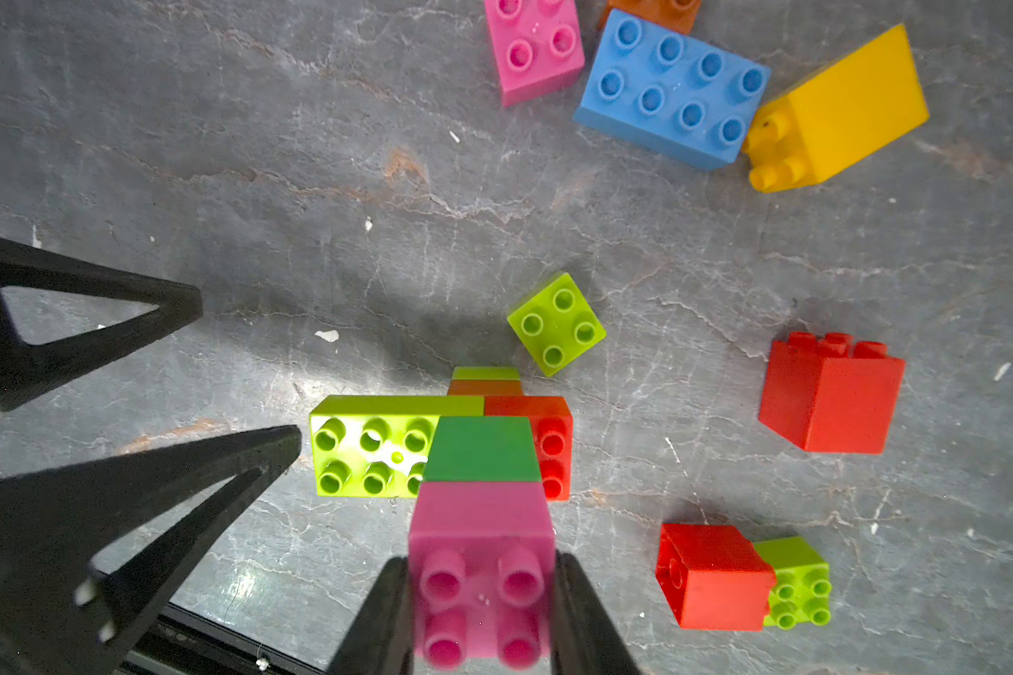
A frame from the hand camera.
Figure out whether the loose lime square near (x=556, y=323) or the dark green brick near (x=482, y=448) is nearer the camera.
The dark green brick is closer to the camera.
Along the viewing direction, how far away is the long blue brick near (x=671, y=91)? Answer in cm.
It's 14.8 centimeters away.
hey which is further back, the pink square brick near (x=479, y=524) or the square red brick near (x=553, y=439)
The square red brick.
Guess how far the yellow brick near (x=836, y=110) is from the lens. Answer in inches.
That's 5.4 inches.
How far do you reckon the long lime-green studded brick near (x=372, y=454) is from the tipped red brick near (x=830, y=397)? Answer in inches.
They're about 7.2 inches apart.
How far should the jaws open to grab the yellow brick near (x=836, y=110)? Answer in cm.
I'd put it at 3.2 centimeters.
